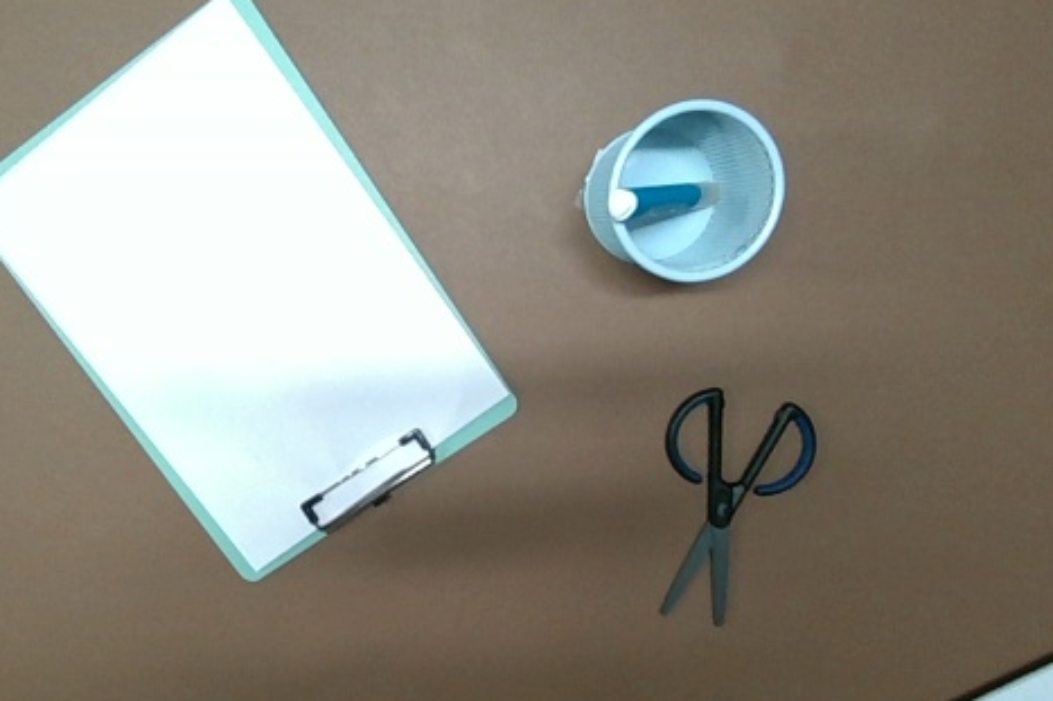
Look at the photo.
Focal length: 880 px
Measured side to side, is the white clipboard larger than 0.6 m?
no
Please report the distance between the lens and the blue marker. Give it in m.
about 0.483 m
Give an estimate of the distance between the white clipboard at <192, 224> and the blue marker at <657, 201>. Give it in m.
about 0.281 m
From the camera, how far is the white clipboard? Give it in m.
about 0.543 m
